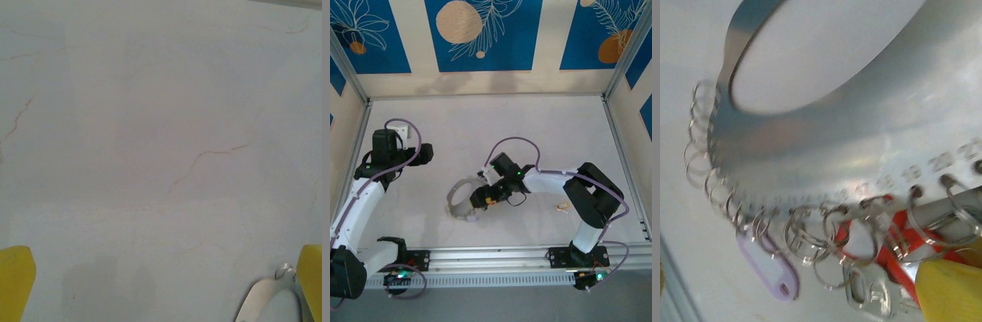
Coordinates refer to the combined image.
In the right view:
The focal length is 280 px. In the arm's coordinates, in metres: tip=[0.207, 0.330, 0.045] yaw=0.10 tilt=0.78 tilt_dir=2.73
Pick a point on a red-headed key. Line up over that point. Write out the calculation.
Red-headed key: pixel (895, 244)
Where the gripper would land: (839, 242)
Gap right in the picture: about 0.024 m
Gap up in the picture: about 0.006 m
Picture right, in the arm's axes = (cos(yaw), sin(yaw)) = (cos(0.10), sin(0.10)) = (0.995, 0.100)
Picture up, in the arm's axes = (-sin(yaw), cos(yaw)) = (-0.100, 0.995)
Move = gap right * picture right + gap up * picture up = 0.024 * (0.995, 0.100) + 0.006 * (-0.100, 0.995) = (0.023, 0.008) m
New position = tip + move = (0.207, 0.330) + (0.023, 0.008) = (0.230, 0.338) m
Length of the move = sqrt(0.023^2 + 0.008^2) = 0.024 m
Lined up before moving (within 0.02 m)? 0.024 >= 0.02, so no
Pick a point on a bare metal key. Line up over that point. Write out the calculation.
Bare metal key: pixel (869, 293)
Where the gripper would land: (839, 242)
Gap right in the picture: about 0.013 m
Gap up in the picture: about -0.019 m
Picture right, in the arm's axes = (cos(yaw), sin(yaw)) = (cos(0.10), sin(0.10)) = (0.995, 0.100)
Picture up, in the arm's axes = (-sin(yaw), cos(yaw)) = (-0.100, 0.995)
Move = gap right * picture right + gap up * picture up = 0.013 * (0.995, 0.100) + (-0.019) * (-0.100, 0.995) = (0.015, -0.018) m
New position = tip + move = (0.207, 0.330) + (0.015, -0.018) = (0.222, 0.312) m
Length of the move = sqrt(0.015^2 + (-0.018)^2) = 0.023 m
Lined up before moving (within 0.02 m)? 0.023 >= 0.02, so no
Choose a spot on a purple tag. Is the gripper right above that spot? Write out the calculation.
Purple tag: pixel (769, 273)
Where the gripper would land: (839, 242)
Gap right in the picture: about -0.045 m
Gap up in the picture: about -0.031 m
Picture right, in the arm's axes = (cos(yaw), sin(yaw)) = (cos(0.10), sin(0.10)) = (0.995, 0.100)
Picture up, in the arm's axes = (-sin(yaw), cos(yaw)) = (-0.100, 0.995)
Move = gap right * picture right + gap up * picture up = -0.045 * (0.995, 0.100) + (-0.031) * (-0.100, 0.995) = (-0.042, -0.035) m
New position = tip + move = (0.207, 0.330) + (-0.042, -0.035) = (0.165, 0.295) m
Length of the move = sqrt((-0.042)^2 + (-0.035)^2) = 0.055 m
Lined up (within 0.02 m)? 0.055 >= 0.02, so no
